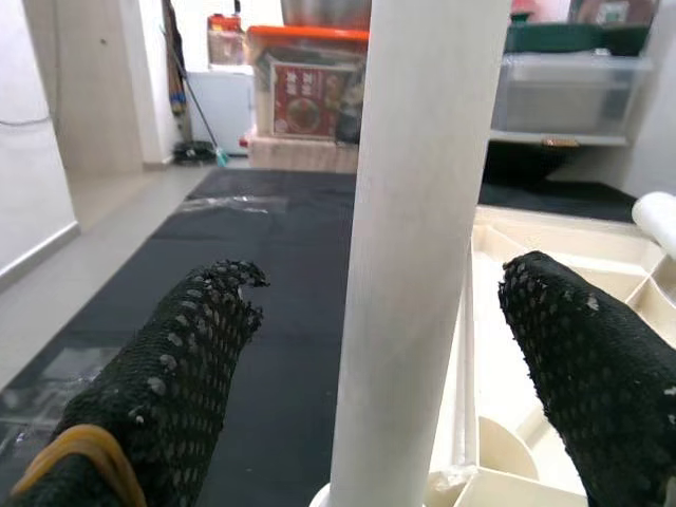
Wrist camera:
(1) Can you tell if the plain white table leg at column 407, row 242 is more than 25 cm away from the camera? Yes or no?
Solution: no
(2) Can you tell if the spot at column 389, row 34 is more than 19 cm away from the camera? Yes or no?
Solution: no
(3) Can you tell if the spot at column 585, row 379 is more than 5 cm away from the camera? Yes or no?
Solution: yes
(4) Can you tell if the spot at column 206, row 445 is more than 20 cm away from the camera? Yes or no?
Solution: no
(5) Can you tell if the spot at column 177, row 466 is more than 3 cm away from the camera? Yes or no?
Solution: yes
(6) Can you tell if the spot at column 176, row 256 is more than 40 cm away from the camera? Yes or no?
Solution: yes
